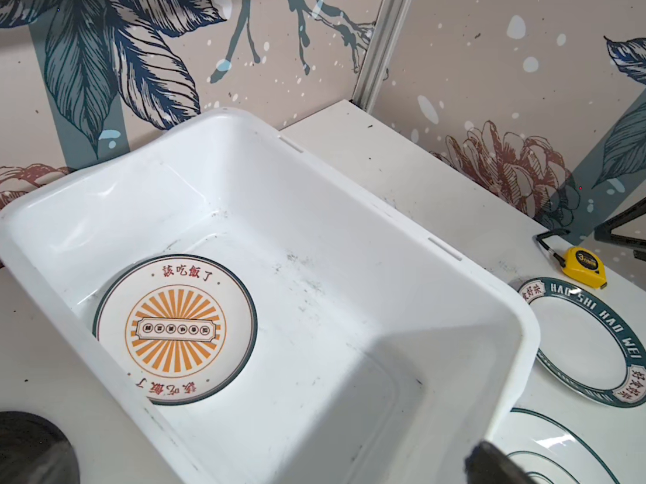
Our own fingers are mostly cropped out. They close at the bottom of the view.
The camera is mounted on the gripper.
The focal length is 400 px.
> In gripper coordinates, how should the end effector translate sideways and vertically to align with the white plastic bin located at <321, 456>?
right: 5.5 cm; down: 27.7 cm
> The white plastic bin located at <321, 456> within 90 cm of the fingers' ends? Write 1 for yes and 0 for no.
1
